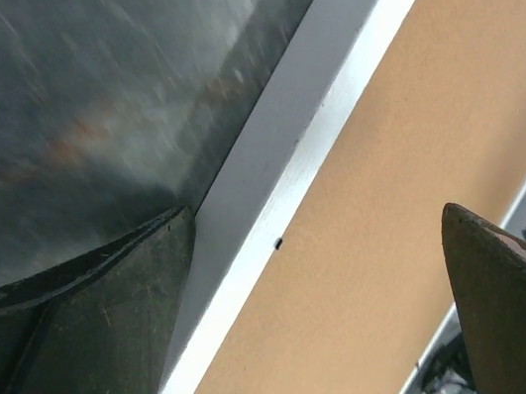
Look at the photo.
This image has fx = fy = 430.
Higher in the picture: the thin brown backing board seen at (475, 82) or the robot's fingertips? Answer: In the picture, the thin brown backing board seen at (475, 82) appears higher than the robot's fingertips.
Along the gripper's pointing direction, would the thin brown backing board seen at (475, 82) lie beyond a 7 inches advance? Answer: no
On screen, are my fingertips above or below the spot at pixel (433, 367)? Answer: In the camera image, the fingertips are above the spot at pixel (433, 367).
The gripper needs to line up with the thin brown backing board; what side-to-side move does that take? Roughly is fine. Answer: It comes to 4 inches to the right.
